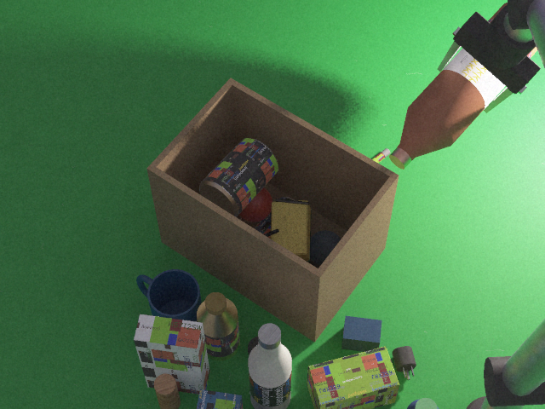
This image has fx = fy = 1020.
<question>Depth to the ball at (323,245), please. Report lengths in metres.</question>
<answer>1.58m.</answer>
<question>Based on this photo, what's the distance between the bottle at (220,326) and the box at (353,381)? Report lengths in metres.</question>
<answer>0.21m.</answer>
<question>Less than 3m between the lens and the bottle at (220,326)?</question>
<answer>Yes.</answer>
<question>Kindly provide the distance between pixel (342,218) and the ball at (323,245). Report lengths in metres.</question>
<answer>0.08m.</answer>
